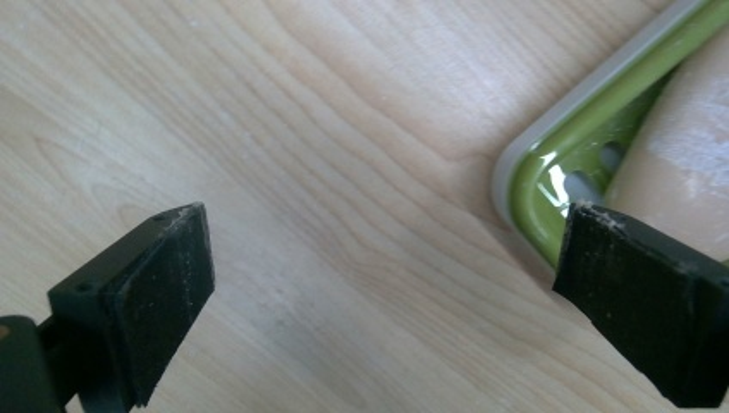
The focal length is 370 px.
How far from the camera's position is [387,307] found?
0.180 m

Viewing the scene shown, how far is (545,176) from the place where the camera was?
121mm

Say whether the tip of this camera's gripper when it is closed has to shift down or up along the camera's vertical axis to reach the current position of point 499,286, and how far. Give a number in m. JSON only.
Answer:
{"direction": "down", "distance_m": 0.029}

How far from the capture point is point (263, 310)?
18.4cm

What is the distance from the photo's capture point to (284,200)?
0.553 feet

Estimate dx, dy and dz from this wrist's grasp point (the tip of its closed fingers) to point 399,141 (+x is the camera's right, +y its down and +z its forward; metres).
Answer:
(0.007, -0.036, 0.047)

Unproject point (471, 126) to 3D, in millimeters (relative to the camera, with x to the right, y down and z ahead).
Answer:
(46, -34, 156)

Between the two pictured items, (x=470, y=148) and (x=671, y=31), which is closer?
(x=671, y=31)

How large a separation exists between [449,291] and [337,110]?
0.098 meters

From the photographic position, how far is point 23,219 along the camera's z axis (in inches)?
7.06

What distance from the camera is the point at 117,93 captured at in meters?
0.161

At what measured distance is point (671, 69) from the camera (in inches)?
4.79

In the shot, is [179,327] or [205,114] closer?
[179,327]

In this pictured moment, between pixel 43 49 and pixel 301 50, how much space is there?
11.2 cm

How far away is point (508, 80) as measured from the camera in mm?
151

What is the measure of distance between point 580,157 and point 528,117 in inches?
1.01

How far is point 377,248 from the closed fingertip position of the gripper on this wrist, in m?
0.061

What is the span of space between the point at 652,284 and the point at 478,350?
0.427 feet

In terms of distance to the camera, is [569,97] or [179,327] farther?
[569,97]

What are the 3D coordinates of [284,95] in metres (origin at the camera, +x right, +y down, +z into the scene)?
(-0.033, -0.047, 0.157)

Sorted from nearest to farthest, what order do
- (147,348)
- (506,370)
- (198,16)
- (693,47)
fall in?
(147,348), (693,47), (198,16), (506,370)

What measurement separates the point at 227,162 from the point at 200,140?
15 mm

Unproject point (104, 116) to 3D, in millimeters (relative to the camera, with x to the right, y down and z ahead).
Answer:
(-115, -40, 164)

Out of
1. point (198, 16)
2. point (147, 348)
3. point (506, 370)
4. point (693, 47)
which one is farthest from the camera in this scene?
point (506, 370)

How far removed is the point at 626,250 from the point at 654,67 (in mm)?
77

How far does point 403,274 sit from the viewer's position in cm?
17.5

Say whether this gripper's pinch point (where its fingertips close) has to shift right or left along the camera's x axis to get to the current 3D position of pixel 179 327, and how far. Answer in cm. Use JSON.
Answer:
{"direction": "left", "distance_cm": 4.7}
